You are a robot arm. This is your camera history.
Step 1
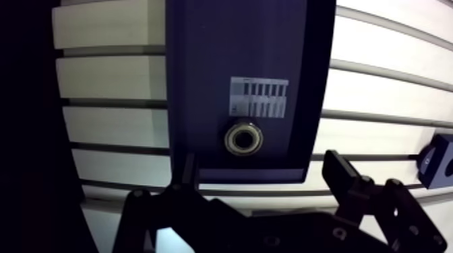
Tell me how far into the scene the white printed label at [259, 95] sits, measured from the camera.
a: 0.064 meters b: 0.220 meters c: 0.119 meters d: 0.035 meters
b: 0.220 meters
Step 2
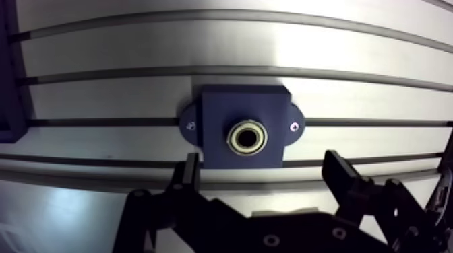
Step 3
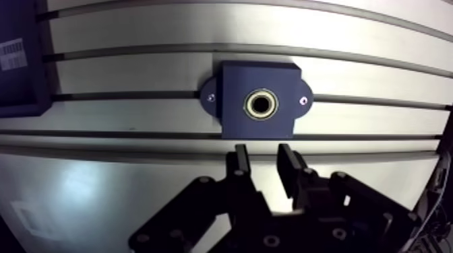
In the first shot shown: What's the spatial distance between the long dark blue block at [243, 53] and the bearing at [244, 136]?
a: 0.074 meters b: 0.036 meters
a: 0.074 meters
